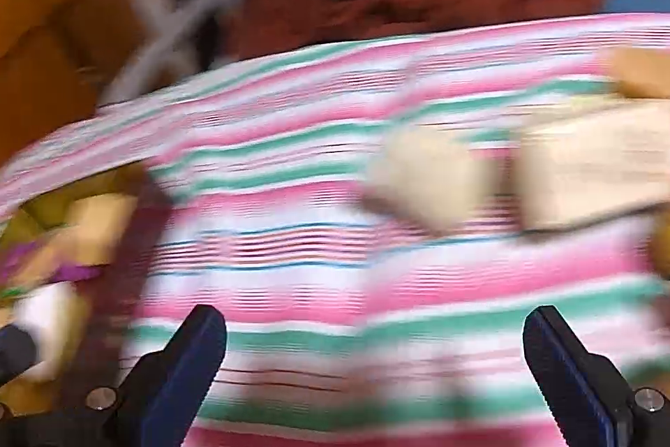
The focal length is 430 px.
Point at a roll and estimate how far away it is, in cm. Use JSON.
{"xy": [428, 177], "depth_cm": 23.5}
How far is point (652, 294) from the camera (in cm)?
18.9
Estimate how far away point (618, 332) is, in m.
0.183
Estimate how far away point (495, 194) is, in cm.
26.2
